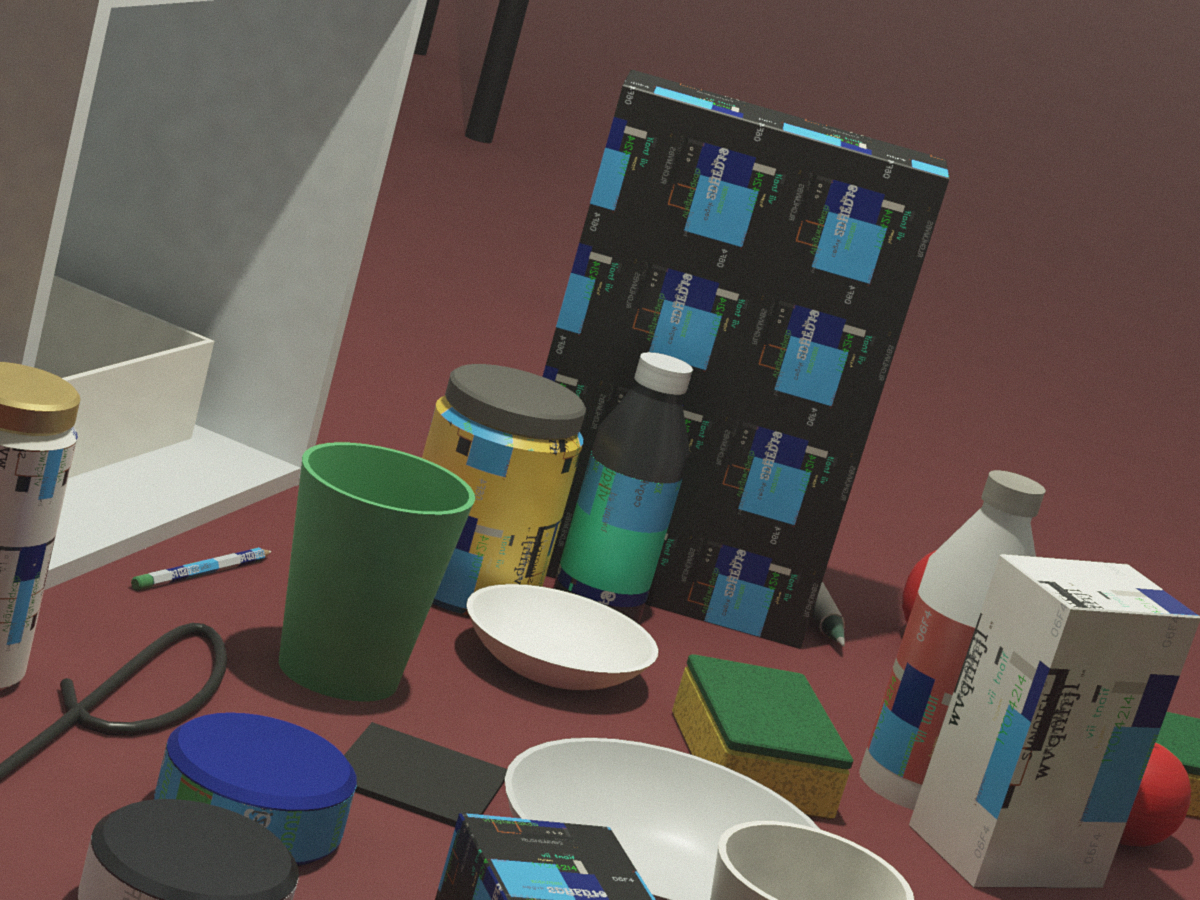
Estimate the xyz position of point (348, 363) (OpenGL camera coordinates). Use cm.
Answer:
(-17.4, 6.0, -187.3)

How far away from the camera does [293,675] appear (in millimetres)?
1353

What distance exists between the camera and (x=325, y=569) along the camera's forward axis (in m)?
1.323

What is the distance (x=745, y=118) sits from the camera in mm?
1501

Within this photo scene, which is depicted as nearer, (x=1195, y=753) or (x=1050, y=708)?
(x=1050, y=708)

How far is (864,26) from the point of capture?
4230 millimetres

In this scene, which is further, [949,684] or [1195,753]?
[1195,753]

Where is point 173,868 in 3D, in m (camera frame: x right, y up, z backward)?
(-0.169, -0.166, -1.070)

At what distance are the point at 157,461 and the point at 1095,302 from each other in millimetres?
1406

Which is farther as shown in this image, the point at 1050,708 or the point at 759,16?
the point at 759,16

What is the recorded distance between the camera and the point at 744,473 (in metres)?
1.557

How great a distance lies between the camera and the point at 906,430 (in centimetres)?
209.4

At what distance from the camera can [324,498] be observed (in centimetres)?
131.3

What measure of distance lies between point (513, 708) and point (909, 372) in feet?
3.099

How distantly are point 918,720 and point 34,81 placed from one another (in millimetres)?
548

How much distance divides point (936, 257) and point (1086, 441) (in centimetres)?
56.0

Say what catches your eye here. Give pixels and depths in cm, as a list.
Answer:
- jar (506, 472): 146.5 cm
- pencil (198, 569): 144.1 cm

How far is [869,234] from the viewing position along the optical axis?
4.956ft
